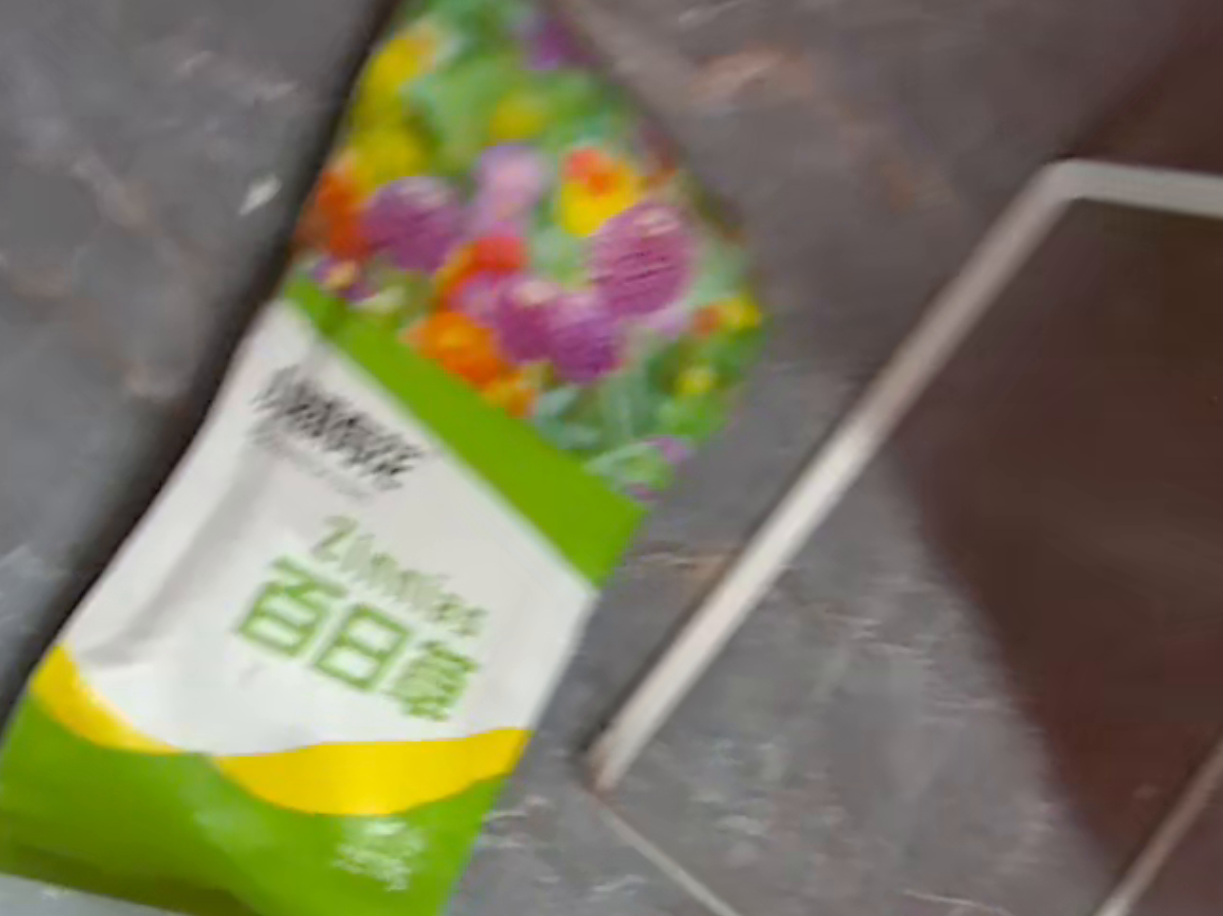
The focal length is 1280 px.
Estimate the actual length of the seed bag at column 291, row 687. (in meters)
0.175 m
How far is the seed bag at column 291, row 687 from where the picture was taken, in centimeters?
25.8 cm
